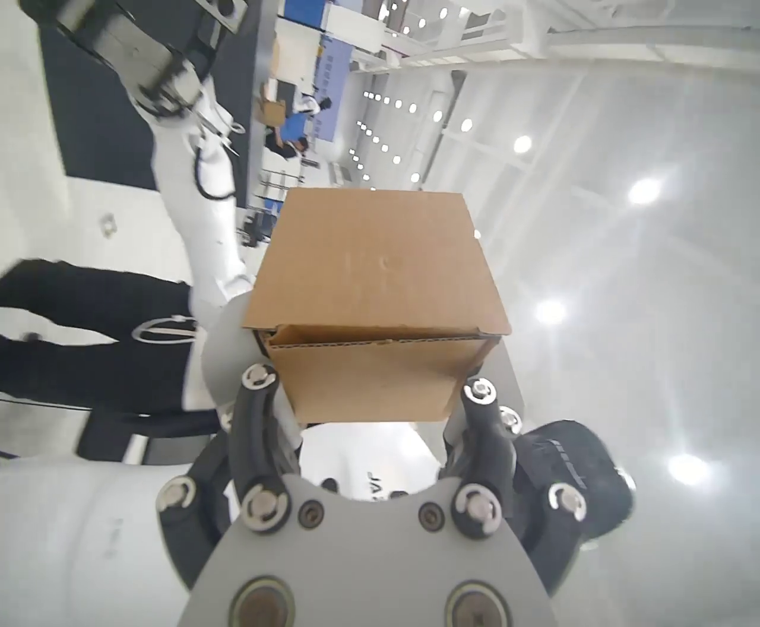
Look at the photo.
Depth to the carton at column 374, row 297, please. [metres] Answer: 0.095 metres.
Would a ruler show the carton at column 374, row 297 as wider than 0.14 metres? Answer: No.
